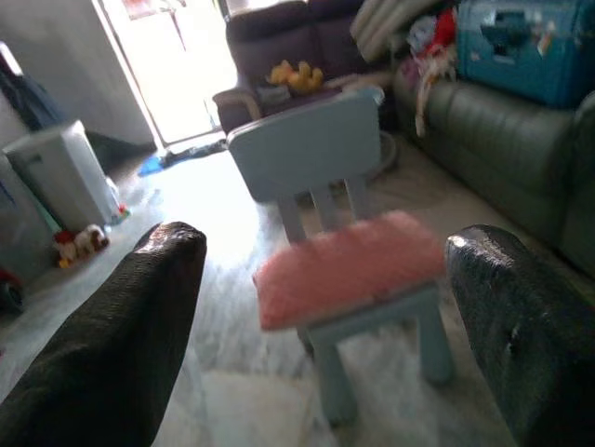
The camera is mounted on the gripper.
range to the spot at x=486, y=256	8.4 cm.
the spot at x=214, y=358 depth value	115.7 cm.
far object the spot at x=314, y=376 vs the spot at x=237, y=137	The spot at x=314, y=376.
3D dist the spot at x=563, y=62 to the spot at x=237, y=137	80.8 cm.
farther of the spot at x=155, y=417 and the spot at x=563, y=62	The spot at x=563, y=62.
